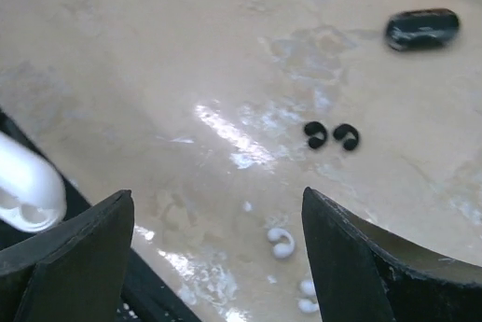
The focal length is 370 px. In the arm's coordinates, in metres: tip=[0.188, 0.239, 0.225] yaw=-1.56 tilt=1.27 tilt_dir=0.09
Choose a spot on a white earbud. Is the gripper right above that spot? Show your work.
White earbud: at (282, 249)
Going straight down, the gripper lands at: (273, 255)
Offset right in the picture ≈ 0.009 m
Offset up in the picture ≈ 0.004 m
Picture right, in the arm's axes = (cos(yaw), sin(yaw)) = (cos(-1.56), sin(-1.56)) = (0.011, -1.000)
Picture up, in the arm's axes = (-sin(yaw), cos(yaw)) = (1.000, 0.011)
Move = offset right · picture right + offset up · picture up = 0.009 · (0.011, -1.000) + 0.004 · (1.000, 0.011) = (0.004, -0.009) m
New position = tip + move = (0.188, 0.239) + (0.004, -0.009) = (0.192, 0.230) m
Distance to move = √(0.004² + (-0.009)²) = 0.010 m
Lined up (within 0.02 m)? 0.010 < 0.02, so yes
